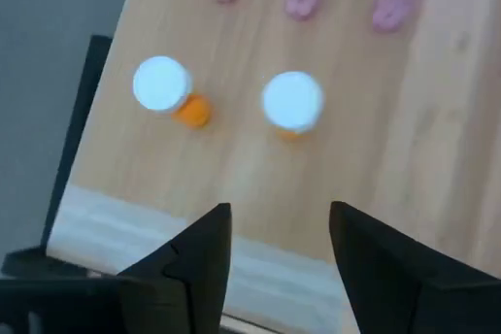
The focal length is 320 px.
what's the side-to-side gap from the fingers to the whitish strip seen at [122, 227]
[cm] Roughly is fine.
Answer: Left: 10 cm.
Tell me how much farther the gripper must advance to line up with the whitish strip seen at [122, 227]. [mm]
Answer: 82 mm.
